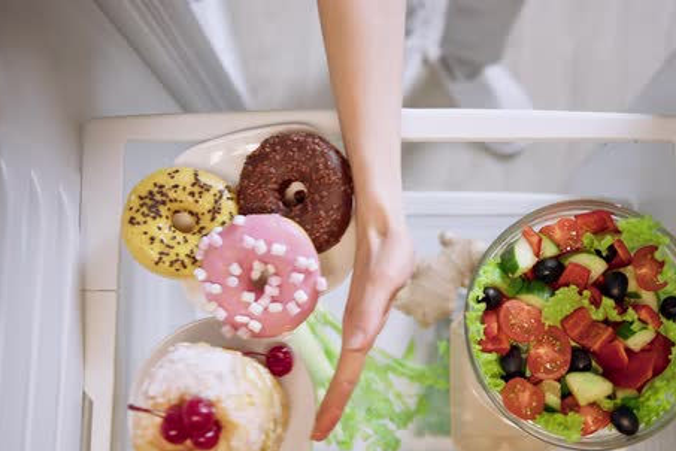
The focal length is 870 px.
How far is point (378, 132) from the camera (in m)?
0.654
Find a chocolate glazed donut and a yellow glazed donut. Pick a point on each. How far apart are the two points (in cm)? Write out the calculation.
Chocolate glazed donut: pixel (299, 185), depth ≈ 69.5 cm
Yellow glazed donut: pixel (175, 218), depth ≈ 68.1 cm
Difference in the image plane ≈ 9.9 cm
Depth difference = 69.5 - 68.1 = 1.4 cm
Distance = √(difference in the image plane² + depth difference²) = √(9.9² + 1.4²) = 10.0 cm
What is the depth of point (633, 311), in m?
0.656
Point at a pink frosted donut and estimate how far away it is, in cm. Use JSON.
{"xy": [260, 275], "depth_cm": 66.1}
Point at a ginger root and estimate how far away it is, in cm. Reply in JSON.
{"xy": [439, 280], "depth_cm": 76.9}
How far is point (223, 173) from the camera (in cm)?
70.6
